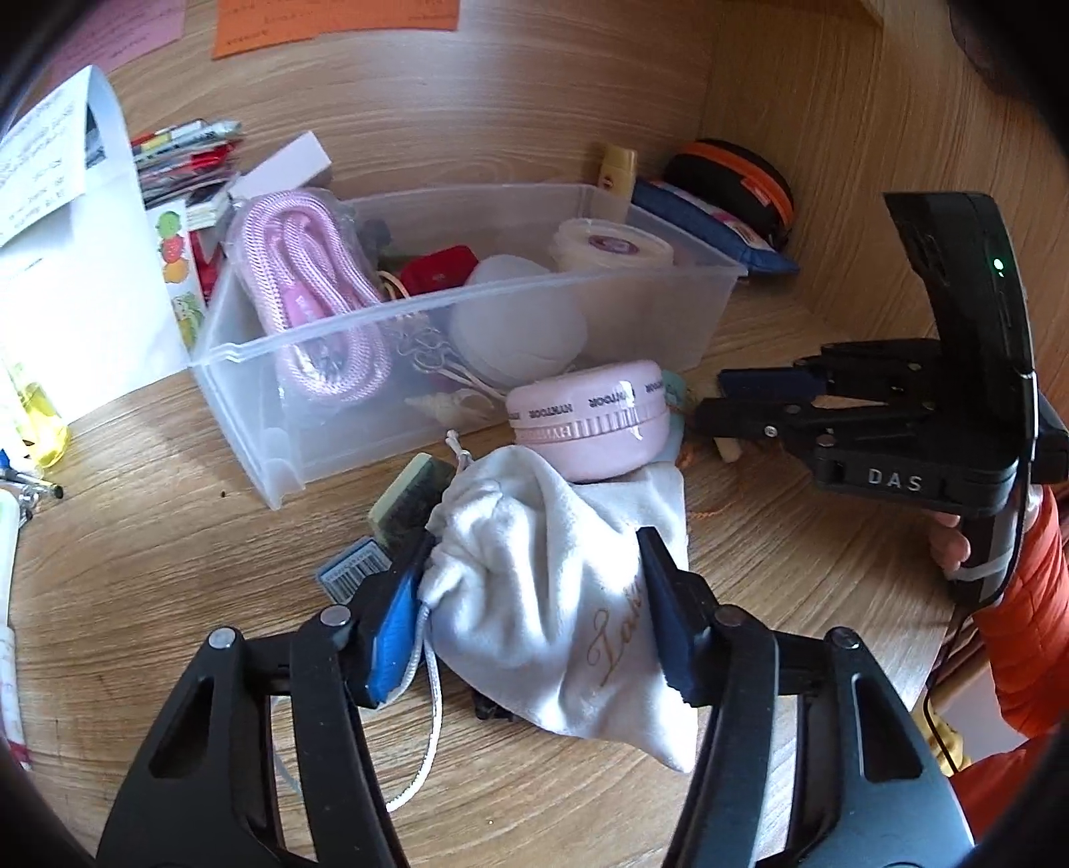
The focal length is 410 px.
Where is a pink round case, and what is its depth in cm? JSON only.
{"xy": [595, 423], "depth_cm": 13.3}
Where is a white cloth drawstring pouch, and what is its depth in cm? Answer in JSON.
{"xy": [532, 589], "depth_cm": 9.4}
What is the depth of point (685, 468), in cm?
18.8
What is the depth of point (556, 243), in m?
0.205
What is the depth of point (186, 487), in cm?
14.4
